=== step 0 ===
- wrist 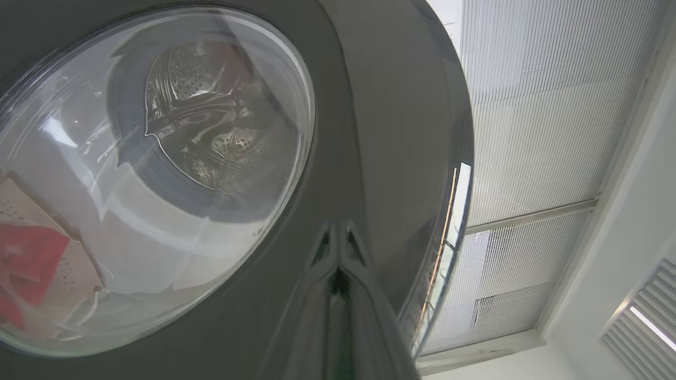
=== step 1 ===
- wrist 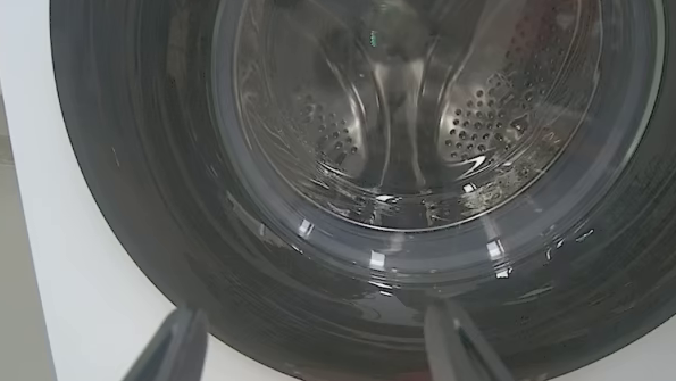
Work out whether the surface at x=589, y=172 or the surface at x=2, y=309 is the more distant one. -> the surface at x=2, y=309
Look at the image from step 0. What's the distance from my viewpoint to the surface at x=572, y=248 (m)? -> about 2.15m
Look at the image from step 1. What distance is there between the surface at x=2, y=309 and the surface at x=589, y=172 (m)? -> about 0.73m
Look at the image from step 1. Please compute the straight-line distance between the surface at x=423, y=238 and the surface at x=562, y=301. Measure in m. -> about 0.12m
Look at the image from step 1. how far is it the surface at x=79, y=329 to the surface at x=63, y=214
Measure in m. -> about 0.12m
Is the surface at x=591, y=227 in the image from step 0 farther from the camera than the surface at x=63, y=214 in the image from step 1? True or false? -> true
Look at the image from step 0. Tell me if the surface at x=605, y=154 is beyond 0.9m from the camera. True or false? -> true
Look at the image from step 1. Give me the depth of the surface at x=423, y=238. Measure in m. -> about 0.46m
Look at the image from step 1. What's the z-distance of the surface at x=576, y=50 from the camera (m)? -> about 0.40m
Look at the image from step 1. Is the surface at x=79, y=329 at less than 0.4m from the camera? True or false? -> false
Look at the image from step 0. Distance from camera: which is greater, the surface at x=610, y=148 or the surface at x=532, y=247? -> the surface at x=532, y=247
